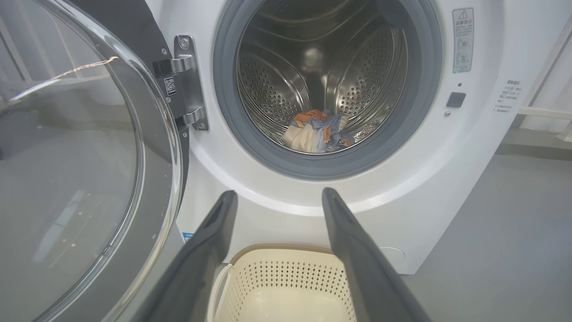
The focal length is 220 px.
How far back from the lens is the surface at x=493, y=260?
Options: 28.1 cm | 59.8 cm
59.8 cm

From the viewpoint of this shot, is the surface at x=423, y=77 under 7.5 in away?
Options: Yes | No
No

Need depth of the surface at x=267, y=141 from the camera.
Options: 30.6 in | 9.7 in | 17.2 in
17.2 in

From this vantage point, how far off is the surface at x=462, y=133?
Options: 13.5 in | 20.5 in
13.5 in

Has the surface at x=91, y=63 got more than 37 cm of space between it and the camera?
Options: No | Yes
No

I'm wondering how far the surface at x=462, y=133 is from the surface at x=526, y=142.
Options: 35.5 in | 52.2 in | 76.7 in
52.2 in

